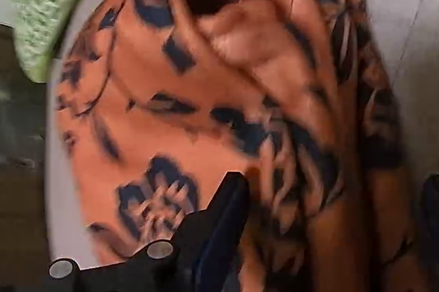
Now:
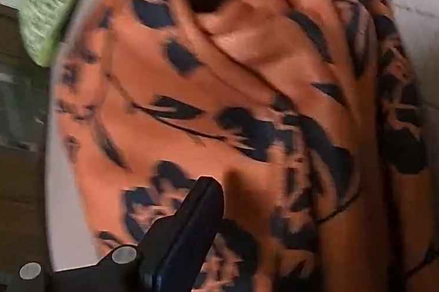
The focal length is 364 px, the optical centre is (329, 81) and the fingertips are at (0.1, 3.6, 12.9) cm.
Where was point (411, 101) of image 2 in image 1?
[385, 101]
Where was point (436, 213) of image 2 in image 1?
[410, 208]
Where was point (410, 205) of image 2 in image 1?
[384, 200]
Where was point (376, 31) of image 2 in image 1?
[357, 39]
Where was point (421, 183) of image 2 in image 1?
[396, 179]
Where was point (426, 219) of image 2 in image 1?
[401, 214]
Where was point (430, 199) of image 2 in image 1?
[405, 194]
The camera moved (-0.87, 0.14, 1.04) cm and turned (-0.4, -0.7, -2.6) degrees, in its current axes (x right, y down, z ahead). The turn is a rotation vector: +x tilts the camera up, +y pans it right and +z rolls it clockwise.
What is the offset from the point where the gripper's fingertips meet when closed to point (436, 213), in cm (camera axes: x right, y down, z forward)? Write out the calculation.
Match in image 1: (410, 208)
Lens distortion: too large to triangulate
Depth by eye ≈ 12.5 cm
Right of the camera ≈ 4.0 cm
Down from the camera ≈ 4.9 cm
Offset = (right, down, depth) - fingertips = (4.0, 4.9, 12.5) - (0.1, 3.6, 12.9) = (3.9, 1.3, -0.4) cm
Between the fingers? maybe
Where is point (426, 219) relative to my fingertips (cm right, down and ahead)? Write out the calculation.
Match in image 1: (401, 214)
Lens distortion: too large to triangulate
Depth by eye ≈ 11.4 cm
Right of the camera ≈ 3.3 cm
Down from the camera ≈ 4.7 cm
Offset = (right, down, depth) - fingertips = (3.3, 4.7, 11.4) - (0.1, 3.6, 12.9) = (3.2, 1.1, -1.5) cm
Between the fingers? maybe
